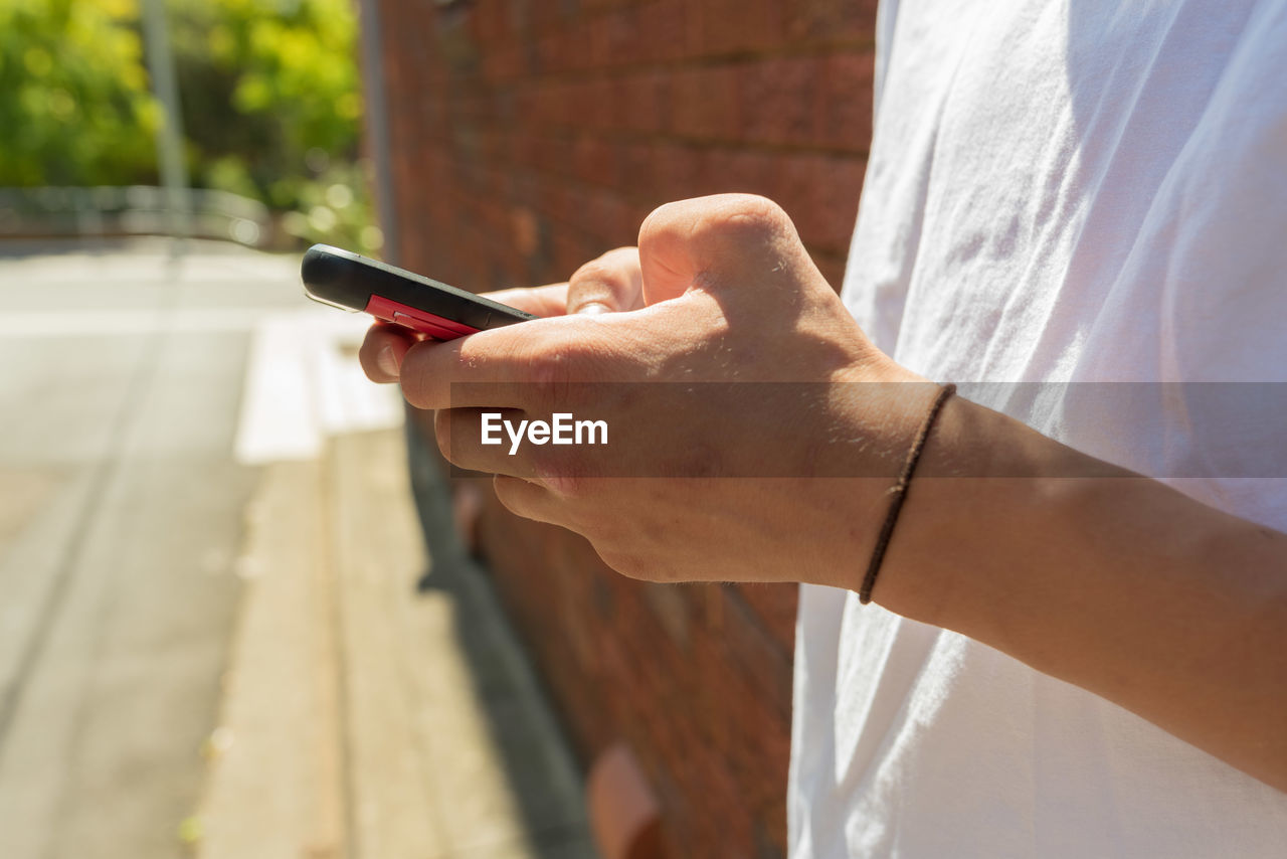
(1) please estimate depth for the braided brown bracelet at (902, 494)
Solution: 33.4 centimeters
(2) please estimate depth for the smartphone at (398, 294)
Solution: 41.0 centimeters
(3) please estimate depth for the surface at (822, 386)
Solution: 34.6 centimeters
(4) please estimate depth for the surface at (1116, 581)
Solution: 31.4 centimeters
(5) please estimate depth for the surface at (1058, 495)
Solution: 32.0 centimeters
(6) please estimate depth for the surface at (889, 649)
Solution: 40.9 centimeters
